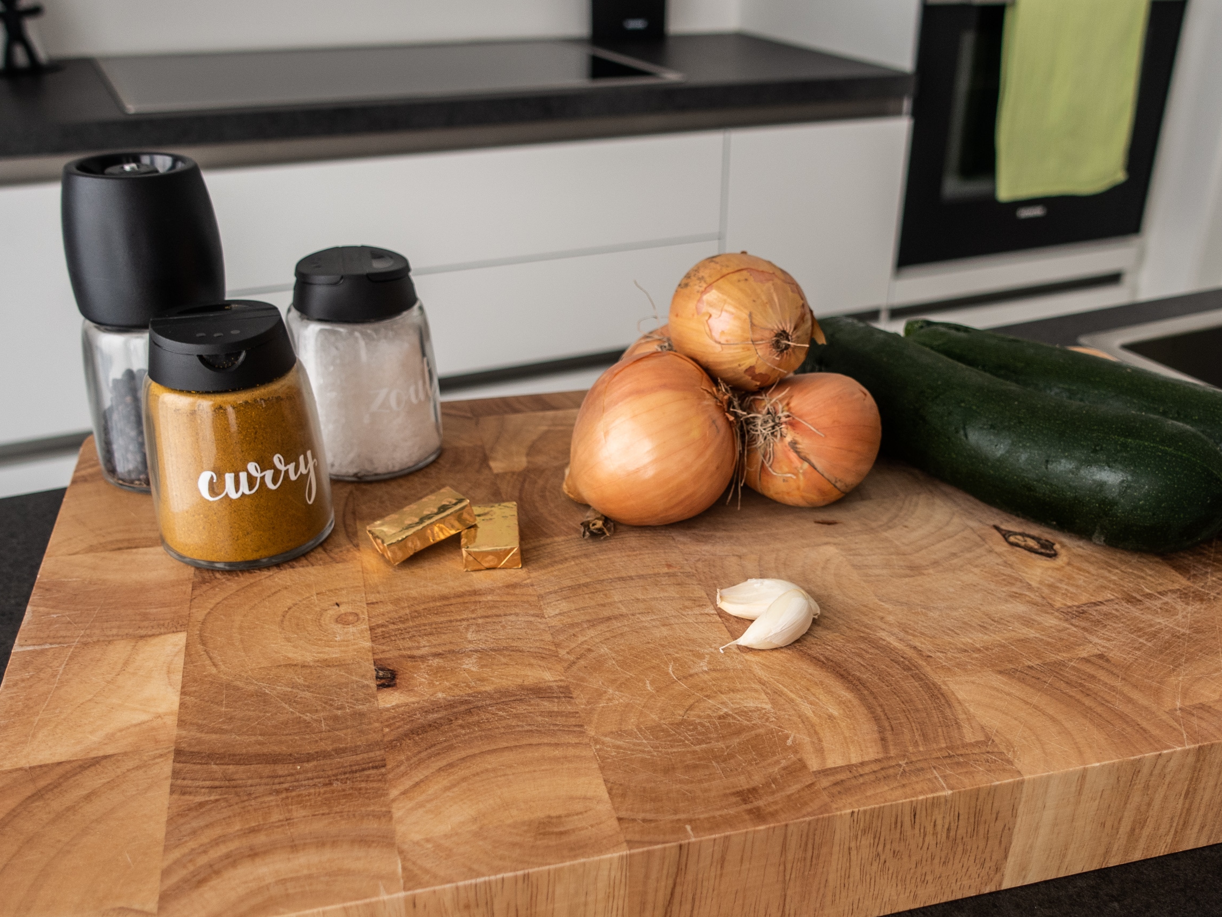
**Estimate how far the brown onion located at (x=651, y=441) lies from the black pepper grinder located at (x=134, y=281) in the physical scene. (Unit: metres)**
0.213 metres

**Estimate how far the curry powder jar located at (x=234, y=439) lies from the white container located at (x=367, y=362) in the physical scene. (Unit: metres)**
0.091 metres

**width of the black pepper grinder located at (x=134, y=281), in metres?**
0.062 metres

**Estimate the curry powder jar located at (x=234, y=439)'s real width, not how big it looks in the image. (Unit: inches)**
2.5 inches

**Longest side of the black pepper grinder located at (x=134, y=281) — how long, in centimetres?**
13.1 centimetres

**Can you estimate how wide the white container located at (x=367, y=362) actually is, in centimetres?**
5.3 centimetres

